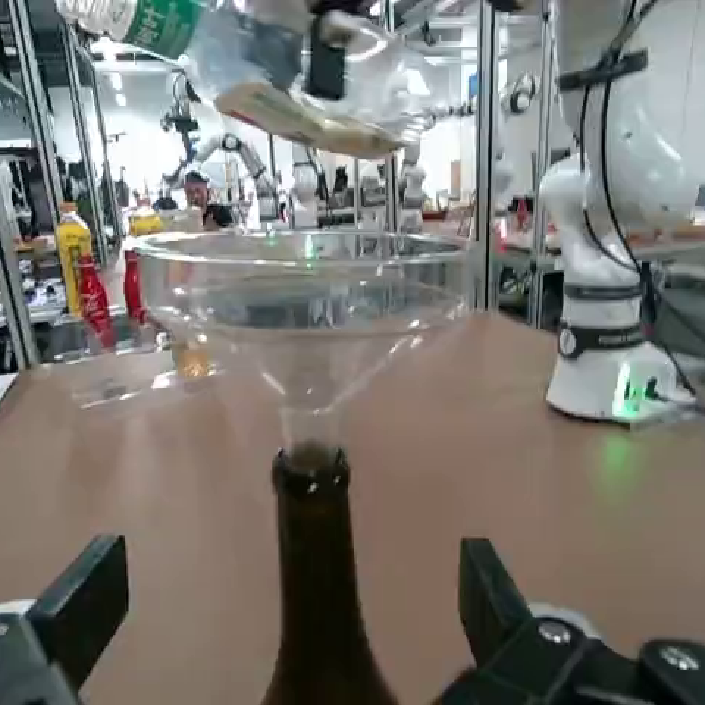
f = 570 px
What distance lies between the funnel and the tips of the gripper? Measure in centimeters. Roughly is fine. 7 cm.
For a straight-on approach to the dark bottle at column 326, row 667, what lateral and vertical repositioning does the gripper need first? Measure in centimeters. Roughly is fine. Right: 1 cm, down: 8 cm.
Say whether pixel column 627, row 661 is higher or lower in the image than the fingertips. Lower.
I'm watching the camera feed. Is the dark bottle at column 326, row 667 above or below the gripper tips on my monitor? Below.
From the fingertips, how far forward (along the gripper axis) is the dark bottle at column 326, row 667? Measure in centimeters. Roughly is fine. 7 cm.
